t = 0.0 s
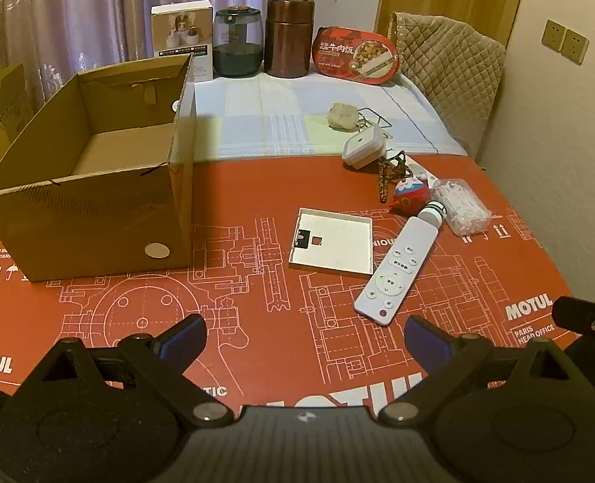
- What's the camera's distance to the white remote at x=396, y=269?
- 32.7 centimetres.
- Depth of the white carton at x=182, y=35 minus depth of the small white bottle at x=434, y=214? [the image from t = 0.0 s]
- 19.1 centimetres.
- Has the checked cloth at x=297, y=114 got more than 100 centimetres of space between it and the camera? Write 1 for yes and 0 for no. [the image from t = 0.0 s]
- 0
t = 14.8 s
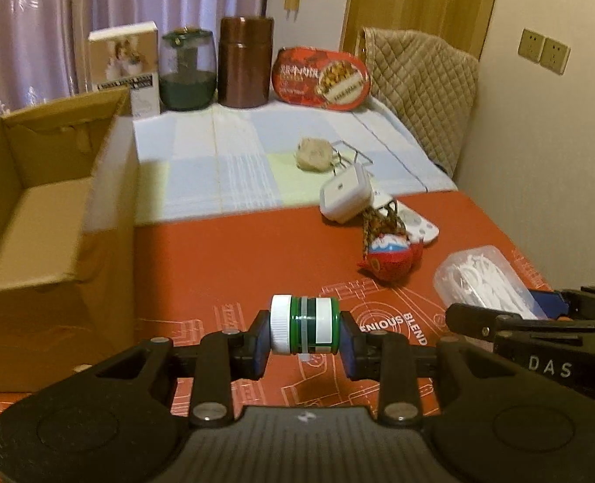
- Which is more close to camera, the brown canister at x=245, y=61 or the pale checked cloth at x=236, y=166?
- The pale checked cloth.
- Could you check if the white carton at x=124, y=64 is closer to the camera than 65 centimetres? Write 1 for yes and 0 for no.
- 1
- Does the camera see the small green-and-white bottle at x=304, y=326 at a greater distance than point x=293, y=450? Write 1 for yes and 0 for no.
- 1
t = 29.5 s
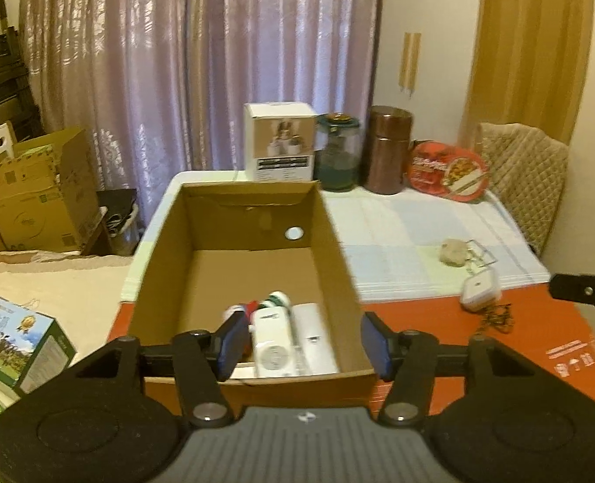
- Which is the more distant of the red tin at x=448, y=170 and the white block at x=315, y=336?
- The red tin.
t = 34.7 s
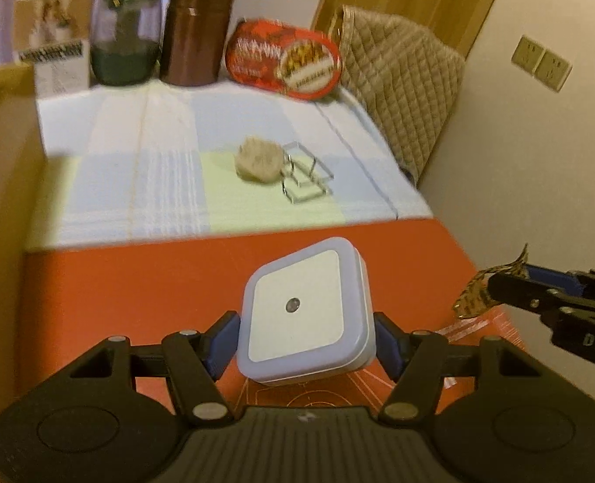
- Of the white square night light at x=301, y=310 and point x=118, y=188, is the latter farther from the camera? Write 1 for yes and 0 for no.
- 1
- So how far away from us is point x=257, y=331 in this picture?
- 13.6 centimetres.
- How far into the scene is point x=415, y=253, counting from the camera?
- 35.7 centimetres.
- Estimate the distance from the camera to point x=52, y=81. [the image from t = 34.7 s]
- 35.8 centimetres.
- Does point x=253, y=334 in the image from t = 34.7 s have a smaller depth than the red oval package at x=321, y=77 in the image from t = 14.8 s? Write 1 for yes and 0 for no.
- 1
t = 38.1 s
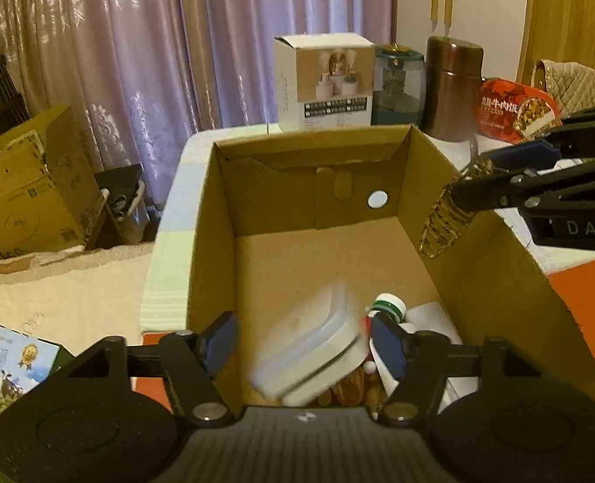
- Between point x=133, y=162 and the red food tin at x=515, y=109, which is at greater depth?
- Point x=133, y=162.
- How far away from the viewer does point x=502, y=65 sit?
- 62.2 centimetres.
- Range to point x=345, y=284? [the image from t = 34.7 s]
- 12.9 centimetres.
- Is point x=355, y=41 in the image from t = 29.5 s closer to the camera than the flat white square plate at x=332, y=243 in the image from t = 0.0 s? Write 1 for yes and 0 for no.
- 0
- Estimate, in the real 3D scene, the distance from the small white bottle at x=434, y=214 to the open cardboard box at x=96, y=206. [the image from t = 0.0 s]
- 36.1 centimetres.
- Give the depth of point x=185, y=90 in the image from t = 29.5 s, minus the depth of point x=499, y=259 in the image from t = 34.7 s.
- 58.9 centimetres.
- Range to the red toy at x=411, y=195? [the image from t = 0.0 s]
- 37.9 centimetres.
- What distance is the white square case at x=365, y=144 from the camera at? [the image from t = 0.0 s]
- 43.5 centimetres.
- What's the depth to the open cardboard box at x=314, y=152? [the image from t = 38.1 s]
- 32.1 centimetres.
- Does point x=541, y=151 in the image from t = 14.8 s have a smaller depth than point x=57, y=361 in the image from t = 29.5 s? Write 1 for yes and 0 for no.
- 0
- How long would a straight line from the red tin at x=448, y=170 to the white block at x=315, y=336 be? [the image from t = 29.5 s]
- 55.7 centimetres.
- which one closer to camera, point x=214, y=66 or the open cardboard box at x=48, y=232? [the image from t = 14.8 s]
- The open cardboard box at x=48, y=232.
